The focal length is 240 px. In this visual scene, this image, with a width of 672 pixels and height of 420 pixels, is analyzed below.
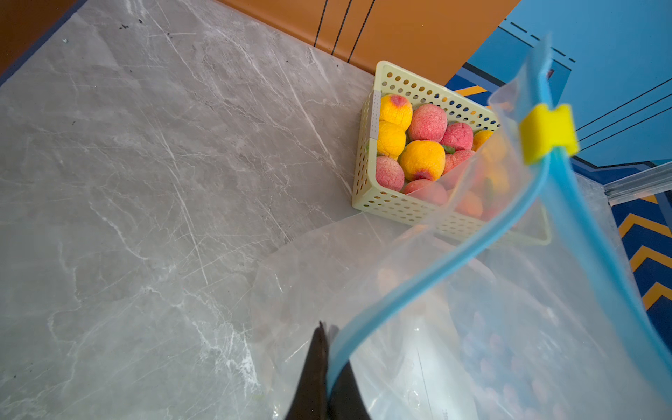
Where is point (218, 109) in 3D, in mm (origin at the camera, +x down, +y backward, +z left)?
(-128, -333, 156)

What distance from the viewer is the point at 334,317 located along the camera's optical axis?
283 mm

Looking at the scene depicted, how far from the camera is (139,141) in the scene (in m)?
0.285

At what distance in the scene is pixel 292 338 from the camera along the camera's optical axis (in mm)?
266

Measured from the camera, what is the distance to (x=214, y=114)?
0.329m

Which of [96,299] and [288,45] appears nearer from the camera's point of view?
[96,299]

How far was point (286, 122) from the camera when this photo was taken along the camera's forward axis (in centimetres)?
36.2

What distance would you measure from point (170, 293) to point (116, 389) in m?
0.081

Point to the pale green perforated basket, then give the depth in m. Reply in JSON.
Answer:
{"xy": [370, 160], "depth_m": 0.282}

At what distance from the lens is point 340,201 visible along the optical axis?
34.6 centimetres

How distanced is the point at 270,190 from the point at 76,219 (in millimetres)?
198

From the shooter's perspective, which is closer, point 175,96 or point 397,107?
point 175,96

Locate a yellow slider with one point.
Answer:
(550, 132)

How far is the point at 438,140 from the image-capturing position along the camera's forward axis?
0.393 m

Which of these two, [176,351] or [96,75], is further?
[96,75]

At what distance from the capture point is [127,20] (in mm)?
335

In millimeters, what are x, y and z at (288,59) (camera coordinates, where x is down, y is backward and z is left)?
(-237, -407, 69)

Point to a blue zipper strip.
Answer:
(428, 276)

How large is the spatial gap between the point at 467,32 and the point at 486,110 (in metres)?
0.131

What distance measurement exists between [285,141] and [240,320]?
22.9 cm
